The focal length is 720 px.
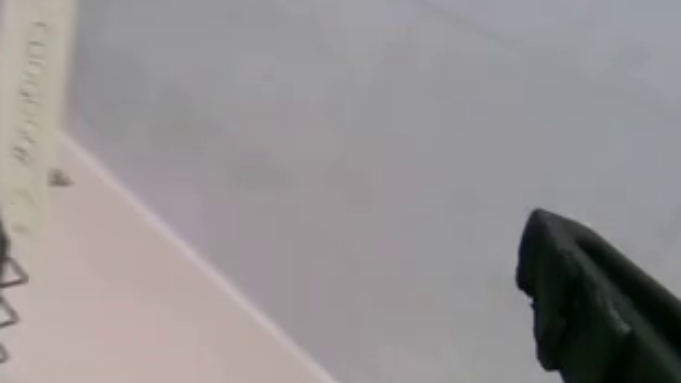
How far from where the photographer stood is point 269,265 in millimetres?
844

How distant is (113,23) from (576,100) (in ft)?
2.147

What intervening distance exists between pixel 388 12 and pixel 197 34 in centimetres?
27.9

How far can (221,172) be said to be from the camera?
0.910 meters

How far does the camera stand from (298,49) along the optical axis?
0.836 meters

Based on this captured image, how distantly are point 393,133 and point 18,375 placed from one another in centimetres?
44.4

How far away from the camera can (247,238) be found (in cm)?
86.8

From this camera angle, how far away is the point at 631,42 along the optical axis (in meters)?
0.649

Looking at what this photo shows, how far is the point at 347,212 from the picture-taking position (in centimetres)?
80.8

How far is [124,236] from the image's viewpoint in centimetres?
72.7

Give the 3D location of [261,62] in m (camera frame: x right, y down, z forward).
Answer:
(-0.098, -0.153, 0.868)

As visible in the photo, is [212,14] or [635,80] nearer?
[635,80]

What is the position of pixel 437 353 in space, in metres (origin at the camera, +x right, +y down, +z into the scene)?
(0.093, 0.162, 0.737)

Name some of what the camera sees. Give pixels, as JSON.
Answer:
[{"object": "knife", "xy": [36, 51]}]

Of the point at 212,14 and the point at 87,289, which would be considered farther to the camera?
the point at 212,14

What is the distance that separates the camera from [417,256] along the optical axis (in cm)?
76.2

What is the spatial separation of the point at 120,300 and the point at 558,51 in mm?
448
